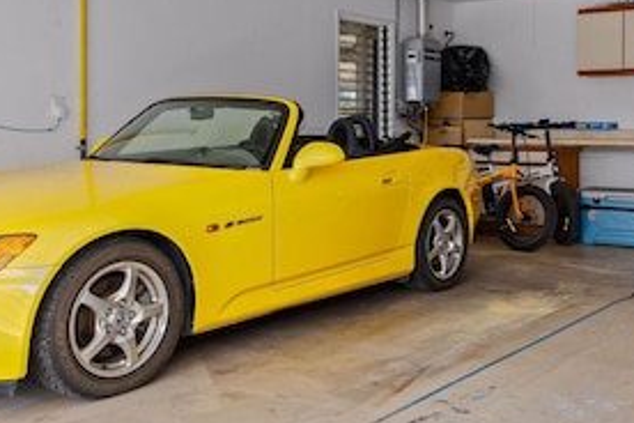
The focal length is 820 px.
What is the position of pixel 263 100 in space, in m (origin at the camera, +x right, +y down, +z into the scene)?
(-0.27, -0.58, 4.25)

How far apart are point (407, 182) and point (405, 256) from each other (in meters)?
0.42

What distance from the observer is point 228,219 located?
11.7 feet

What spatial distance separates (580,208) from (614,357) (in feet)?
11.7

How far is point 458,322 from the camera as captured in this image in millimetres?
4212

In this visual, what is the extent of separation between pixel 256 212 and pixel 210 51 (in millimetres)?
2826

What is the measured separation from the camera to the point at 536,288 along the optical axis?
507 centimetres

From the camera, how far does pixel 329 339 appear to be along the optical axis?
3.96 metres

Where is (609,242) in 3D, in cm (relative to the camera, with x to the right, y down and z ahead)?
(253, 27, 686)

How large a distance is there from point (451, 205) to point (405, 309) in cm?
84

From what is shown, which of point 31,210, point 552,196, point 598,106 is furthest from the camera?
point 598,106

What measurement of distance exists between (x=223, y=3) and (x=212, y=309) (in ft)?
11.1

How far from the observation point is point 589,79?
8.02 meters

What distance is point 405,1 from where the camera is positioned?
8.08m

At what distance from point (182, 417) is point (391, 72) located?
5.46m

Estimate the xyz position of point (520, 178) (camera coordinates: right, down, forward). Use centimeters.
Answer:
(173, -28, 681)

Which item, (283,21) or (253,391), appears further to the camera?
(283,21)

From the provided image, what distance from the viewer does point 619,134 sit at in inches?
301

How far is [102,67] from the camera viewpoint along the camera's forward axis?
17.8ft

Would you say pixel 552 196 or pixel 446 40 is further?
pixel 446 40

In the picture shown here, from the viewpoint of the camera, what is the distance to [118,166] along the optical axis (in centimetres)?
397

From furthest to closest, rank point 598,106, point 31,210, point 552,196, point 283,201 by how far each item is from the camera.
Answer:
point 598,106
point 552,196
point 283,201
point 31,210

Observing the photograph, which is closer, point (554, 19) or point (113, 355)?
point (113, 355)
